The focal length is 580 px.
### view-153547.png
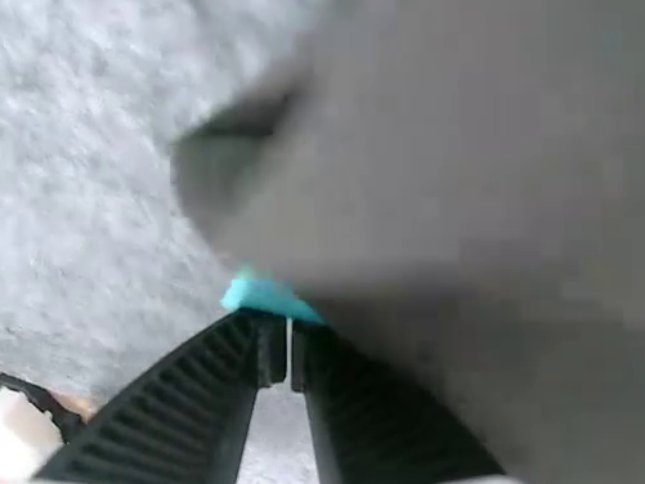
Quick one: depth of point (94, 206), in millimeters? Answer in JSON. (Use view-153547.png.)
{"result_mm": 155}

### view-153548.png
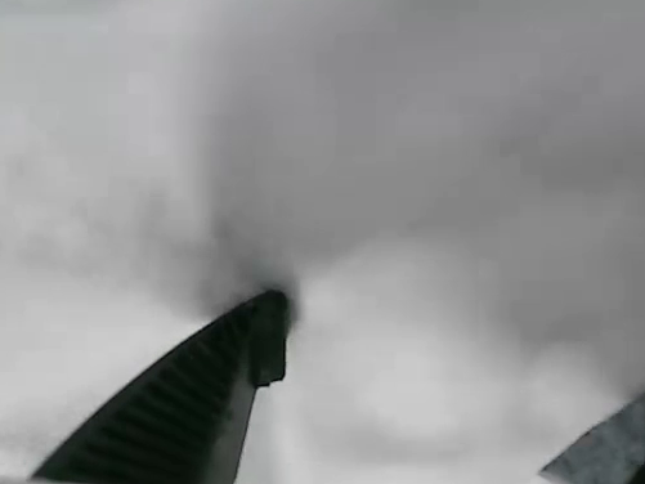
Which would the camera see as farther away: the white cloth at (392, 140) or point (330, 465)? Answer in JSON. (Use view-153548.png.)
{"result": "point (330, 465)"}

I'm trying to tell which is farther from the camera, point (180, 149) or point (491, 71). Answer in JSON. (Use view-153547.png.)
{"result": "point (180, 149)"}

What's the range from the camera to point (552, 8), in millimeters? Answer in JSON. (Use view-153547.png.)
{"result_mm": 95}

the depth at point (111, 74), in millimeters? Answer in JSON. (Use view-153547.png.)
{"result_mm": 125}

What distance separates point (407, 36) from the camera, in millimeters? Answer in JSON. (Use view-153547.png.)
{"result_mm": 102}

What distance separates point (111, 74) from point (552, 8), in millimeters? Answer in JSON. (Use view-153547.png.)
{"result_mm": 89}

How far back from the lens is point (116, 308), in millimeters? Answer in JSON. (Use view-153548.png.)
{"result_mm": 130}

